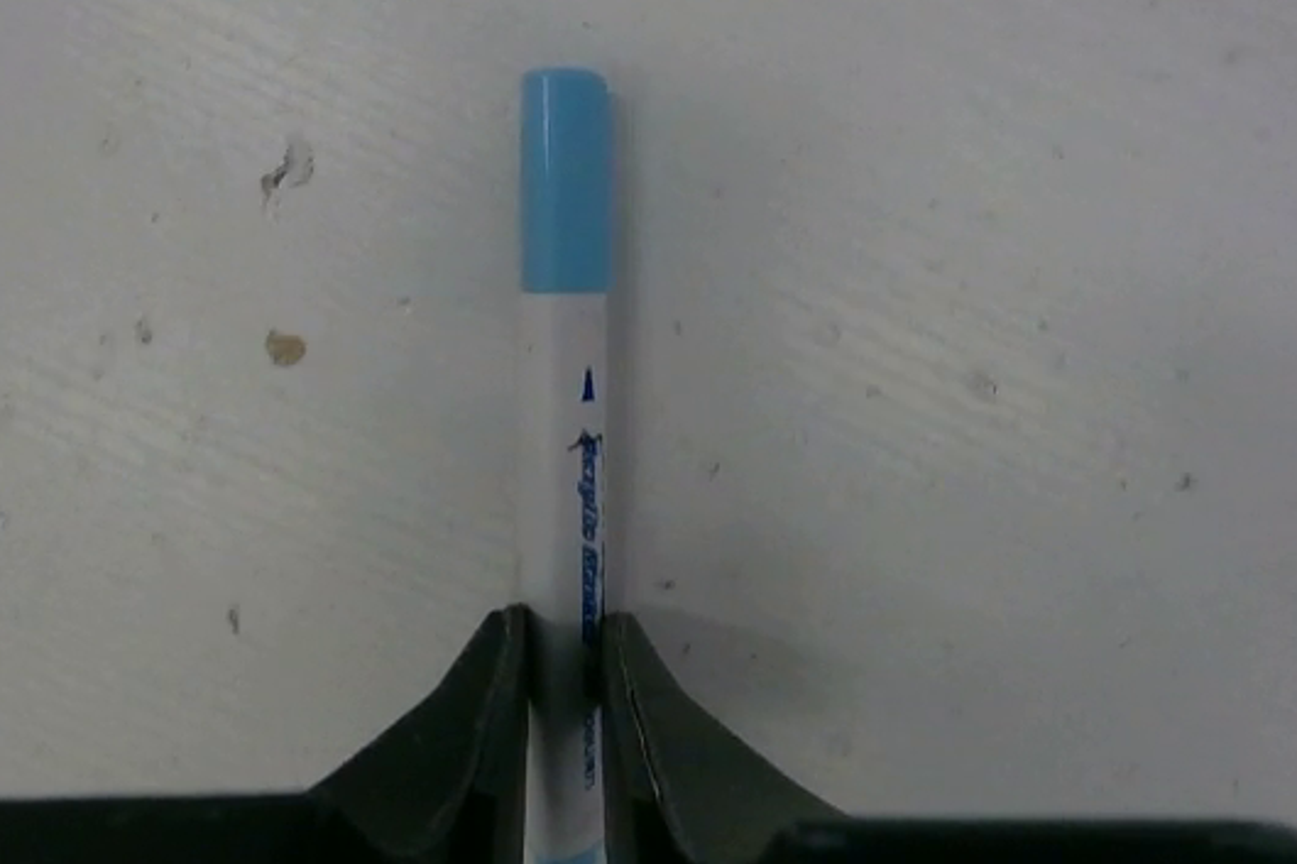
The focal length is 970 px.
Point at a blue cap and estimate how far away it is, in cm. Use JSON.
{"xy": [566, 108], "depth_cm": 12.7}
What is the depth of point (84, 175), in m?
0.153
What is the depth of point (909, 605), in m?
0.150
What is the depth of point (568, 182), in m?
0.128
